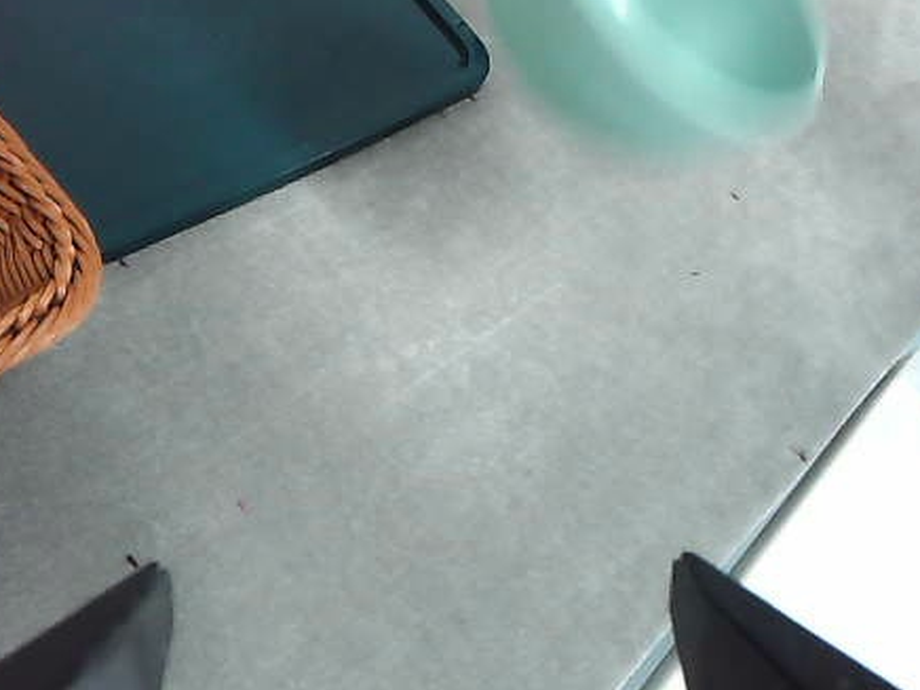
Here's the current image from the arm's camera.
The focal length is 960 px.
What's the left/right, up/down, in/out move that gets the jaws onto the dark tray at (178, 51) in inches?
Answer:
Shift 4.5 inches left, 1.9 inches up and 14.2 inches forward.
